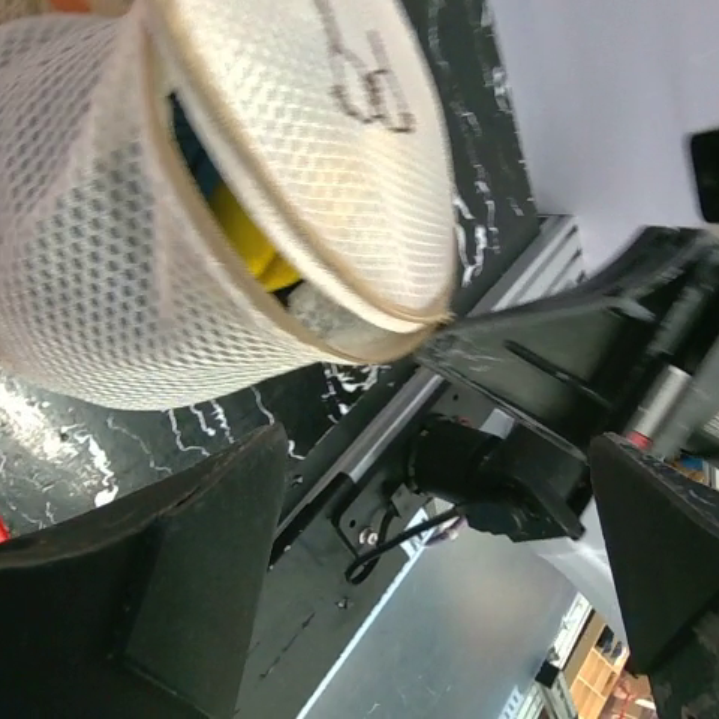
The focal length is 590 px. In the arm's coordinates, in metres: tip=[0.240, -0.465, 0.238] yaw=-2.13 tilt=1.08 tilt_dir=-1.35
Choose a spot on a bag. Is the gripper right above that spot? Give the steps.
Bag: at (111, 292)
Going straight down, the gripper lands at: (236, 386)
Error right in the picture ≈ -0.037 m
Error up in the picture ≈ 0.035 m
Picture right, in the arm's axes = (cos(yaw), sin(yaw)) = (cos(-2.13), sin(-2.13)) = (-0.531, -0.848)
Picture up, in the arm's axes = (-sin(yaw), cos(yaw)) = (0.848, -0.531)
Move = error right · picture right + error up · picture up = -0.037 · (-0.531, -0.848) + 0.035 · (0.848, -0.531) = (0.049, 0.013) m
New position = tip + move = (0.240, -0.465) + (0.049, 0.013) = (0.289, -0.452) m
Length of the move = √(0.049² + 0.013²) = 0.051 m
Lined up (within 0.02 m)? 0.051 ≥ 0.02, so no
